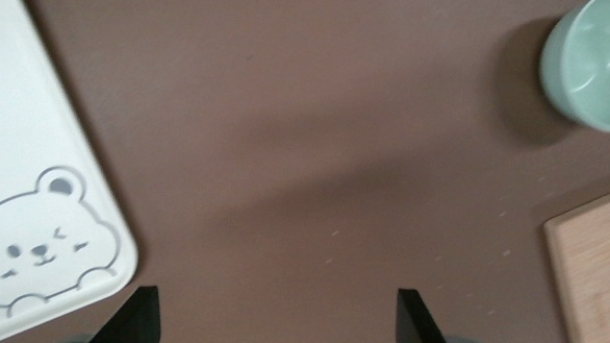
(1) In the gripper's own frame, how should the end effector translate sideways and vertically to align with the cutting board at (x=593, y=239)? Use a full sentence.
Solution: Aligning the claw with the cutting board at (x=593, y=239) in the gripper's own frame takes 30 cm to the right and 5 cm down.
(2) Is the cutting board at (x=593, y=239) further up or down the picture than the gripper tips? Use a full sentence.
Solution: The cutting board at (x=593, y=239) is further up in the picture.
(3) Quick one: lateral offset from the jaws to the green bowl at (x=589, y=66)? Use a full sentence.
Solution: With respect to the gripper tips, the lateral displacement of the green bowl at (x=589, y=66) is 27 cm to the right.
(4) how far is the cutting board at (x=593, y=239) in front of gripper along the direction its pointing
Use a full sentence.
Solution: The along-axis distance from the fingertips to the cutting board at (x=593, y=239) works out to 23 cm.
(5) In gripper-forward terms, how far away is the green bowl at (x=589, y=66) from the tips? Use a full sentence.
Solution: The green bowl at (x=589, y=66) lies ahead of the gripper tips, along the gripper axis, by 22 cm.
